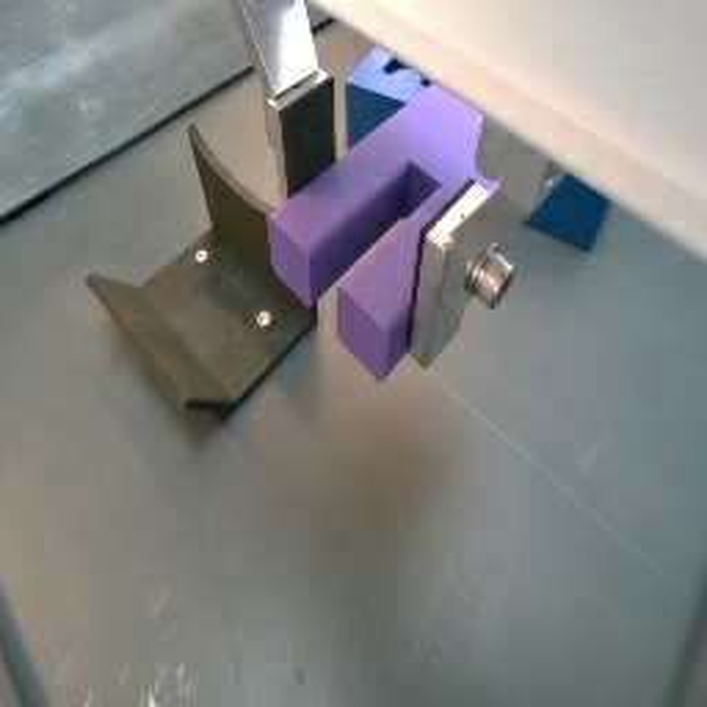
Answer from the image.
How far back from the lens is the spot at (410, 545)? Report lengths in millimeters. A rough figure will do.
236mm
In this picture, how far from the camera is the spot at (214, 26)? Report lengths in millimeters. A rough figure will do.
476mm
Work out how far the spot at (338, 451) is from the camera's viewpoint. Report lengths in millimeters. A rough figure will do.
265mm
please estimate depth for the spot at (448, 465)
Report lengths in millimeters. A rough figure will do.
258mm
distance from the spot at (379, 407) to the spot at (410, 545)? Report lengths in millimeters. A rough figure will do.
69mm
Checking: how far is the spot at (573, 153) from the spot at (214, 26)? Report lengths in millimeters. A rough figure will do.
514mm
